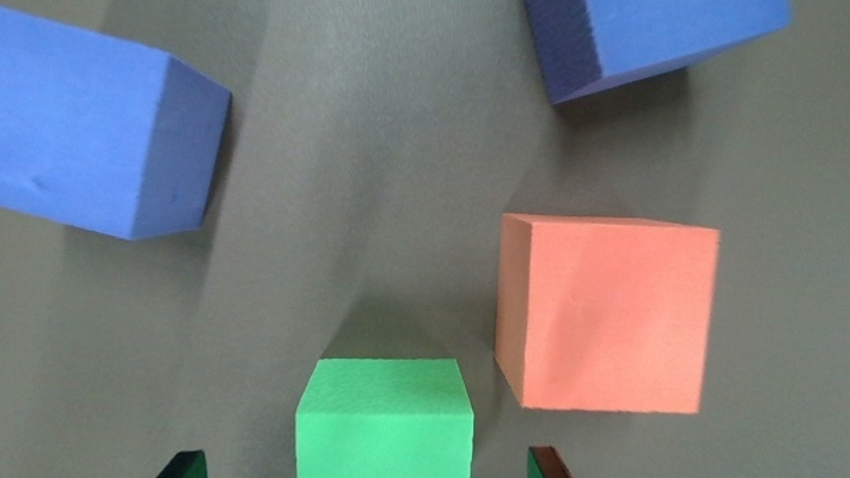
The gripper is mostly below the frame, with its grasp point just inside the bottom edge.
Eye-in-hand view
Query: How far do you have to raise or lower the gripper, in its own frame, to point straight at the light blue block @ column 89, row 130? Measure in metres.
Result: 0.099 m up
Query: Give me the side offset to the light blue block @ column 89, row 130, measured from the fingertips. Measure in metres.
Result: 0.088 m to the left
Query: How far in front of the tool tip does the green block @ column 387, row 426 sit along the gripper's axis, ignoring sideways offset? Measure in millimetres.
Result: 17 mm
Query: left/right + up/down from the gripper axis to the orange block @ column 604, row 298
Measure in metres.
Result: 0.076 m to the right; 0.045 m up
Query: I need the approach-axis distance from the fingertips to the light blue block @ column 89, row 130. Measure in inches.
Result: 0.7 in
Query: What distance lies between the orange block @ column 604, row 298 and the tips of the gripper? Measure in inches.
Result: 3.6 in
